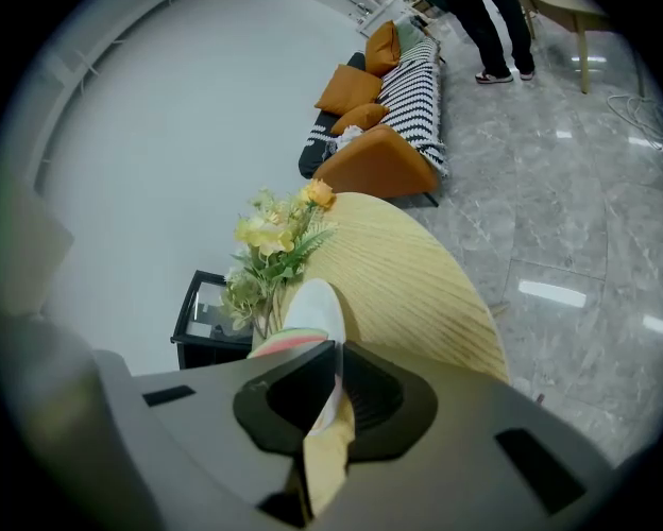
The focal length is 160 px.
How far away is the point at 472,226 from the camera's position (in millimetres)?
554

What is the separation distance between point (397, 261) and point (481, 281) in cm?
67.3

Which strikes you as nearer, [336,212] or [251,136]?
[336,212]

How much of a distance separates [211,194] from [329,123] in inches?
34.26

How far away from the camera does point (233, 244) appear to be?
2.864ft

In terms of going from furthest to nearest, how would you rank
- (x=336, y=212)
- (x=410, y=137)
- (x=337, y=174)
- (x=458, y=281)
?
(x=337, y=174)
(x=410, y=137)
(x=336, y=212)
(x=458, y=281)

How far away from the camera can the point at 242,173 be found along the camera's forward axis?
0.811m

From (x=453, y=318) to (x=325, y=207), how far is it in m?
0.181

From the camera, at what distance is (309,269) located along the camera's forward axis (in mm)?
200

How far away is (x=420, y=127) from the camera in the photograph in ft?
1.643

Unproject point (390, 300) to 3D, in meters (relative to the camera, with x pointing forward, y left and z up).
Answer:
(0.095, -0.037, -0.022)

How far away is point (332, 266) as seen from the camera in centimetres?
16.0

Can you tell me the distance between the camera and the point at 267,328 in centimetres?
26.9

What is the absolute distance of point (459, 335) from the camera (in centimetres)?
5.8

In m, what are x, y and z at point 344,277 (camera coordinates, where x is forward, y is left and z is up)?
(0.143, -0.012, -0.011)

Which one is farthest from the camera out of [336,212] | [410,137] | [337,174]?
[337,174]

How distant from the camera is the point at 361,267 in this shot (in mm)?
124

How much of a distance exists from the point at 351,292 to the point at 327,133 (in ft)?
3.821

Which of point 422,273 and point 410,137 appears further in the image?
point 410,137

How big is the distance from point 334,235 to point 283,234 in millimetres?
64

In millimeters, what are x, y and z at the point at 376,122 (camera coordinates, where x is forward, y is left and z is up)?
(677, -235, 771)

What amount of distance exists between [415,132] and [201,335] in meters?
1.256

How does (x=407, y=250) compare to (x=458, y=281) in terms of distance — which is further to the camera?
(x=407, y=250)
